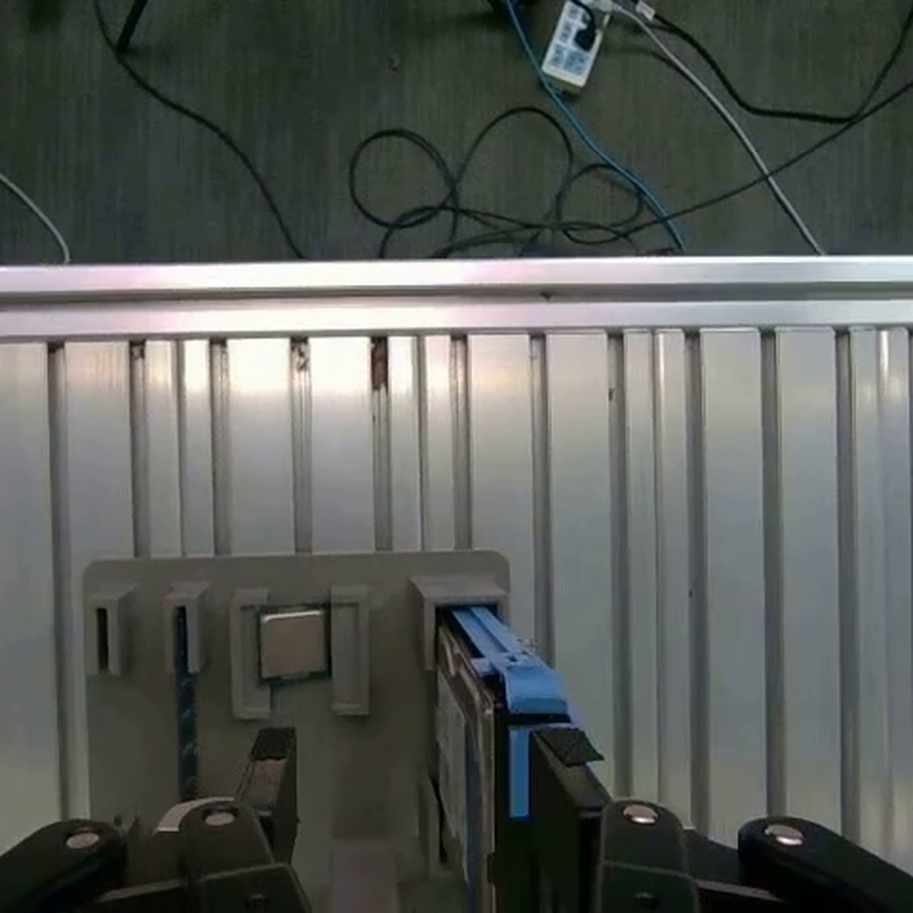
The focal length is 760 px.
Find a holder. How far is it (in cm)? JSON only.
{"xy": [147, 581], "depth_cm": 36.6}
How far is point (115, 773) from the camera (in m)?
0.365
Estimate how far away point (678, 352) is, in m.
0.384
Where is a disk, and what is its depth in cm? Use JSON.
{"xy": [487, 714], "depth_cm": 22.6}
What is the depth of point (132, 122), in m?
1.200
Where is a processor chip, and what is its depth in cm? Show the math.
Location: (293, 649)
Opposite edges: (259, 644), (326, 644)
Size in pixels = 326 - 259 = 67 px
Actual size: about 3.2 cm
Distance = focal length * actual size / size in pixels = 760 * 3.2 / 67 = 36.3 cm
